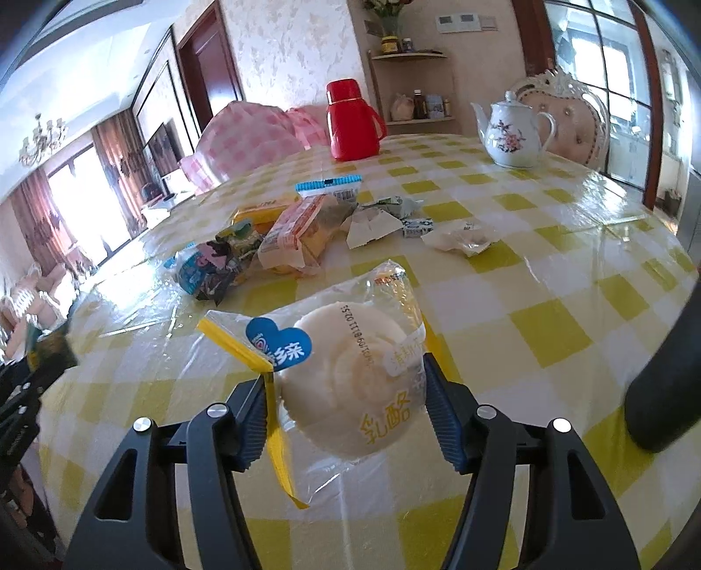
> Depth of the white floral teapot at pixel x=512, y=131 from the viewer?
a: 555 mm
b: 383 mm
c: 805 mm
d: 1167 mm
b
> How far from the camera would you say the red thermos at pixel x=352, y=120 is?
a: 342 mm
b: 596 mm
b
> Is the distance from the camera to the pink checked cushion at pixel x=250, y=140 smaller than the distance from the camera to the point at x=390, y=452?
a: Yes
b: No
b
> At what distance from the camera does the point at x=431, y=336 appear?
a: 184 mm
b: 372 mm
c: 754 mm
a
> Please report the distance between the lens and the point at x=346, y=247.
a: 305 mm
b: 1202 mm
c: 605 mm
a
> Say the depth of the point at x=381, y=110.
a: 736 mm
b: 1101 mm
b
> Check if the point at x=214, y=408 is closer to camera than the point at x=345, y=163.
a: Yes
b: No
a
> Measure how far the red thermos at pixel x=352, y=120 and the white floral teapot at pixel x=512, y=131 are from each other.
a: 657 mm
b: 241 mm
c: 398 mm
c
